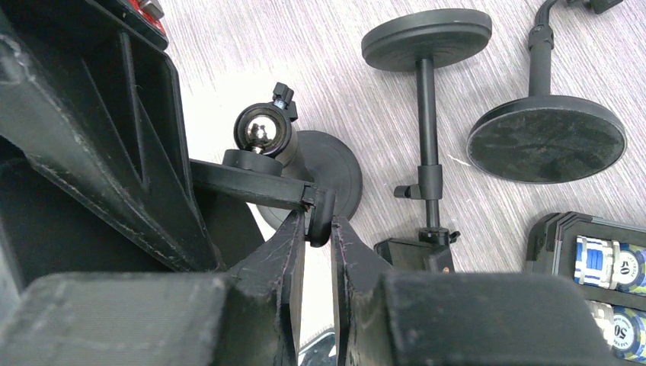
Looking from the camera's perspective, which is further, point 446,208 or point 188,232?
point 446,208

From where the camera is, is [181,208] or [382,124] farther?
[382,124]

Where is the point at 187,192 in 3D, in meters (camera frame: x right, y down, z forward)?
(-0.048, 0.003, 0.115)

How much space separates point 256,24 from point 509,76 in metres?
0.285

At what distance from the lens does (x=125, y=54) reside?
0.320 ft

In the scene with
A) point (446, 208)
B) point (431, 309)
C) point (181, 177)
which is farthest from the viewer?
point (446, 208)

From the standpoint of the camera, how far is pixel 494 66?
35.1 centimetres

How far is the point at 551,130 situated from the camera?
25.8cm

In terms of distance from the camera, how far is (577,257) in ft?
0.866

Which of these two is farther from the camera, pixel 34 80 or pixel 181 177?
pixel 181 177

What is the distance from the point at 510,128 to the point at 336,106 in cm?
17.0

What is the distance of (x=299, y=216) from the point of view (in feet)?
0.448

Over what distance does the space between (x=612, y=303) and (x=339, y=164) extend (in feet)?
0.853

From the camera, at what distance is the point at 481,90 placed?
0.349 m

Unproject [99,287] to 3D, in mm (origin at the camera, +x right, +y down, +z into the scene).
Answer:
(-23, 11, 34)

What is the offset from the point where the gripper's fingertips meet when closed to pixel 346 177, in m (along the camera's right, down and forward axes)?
(0.025, -0.024, 0.183)

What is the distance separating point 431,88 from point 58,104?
0.928ft

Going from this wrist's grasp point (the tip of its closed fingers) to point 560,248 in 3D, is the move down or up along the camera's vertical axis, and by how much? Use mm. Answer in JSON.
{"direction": "down", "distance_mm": 37}

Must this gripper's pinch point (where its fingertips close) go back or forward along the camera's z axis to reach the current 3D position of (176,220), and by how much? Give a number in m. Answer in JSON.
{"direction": "back", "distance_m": 0.048}

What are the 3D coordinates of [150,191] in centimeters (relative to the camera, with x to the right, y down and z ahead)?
(-5.1, 0.2, 9.6)

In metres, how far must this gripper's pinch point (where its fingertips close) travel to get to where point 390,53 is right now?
0.195

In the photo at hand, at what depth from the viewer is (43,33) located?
0.083 meters

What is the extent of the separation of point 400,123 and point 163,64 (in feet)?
0.889

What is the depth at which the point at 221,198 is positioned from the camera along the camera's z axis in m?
0.155

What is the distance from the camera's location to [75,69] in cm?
9.1

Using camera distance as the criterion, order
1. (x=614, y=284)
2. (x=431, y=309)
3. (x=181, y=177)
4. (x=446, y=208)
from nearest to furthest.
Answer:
1. (x=431, y=309)
2. (x=181, y=177)
3. (x=614, y=284)
4. (x=446, y=208)

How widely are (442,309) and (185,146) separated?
11.2cm
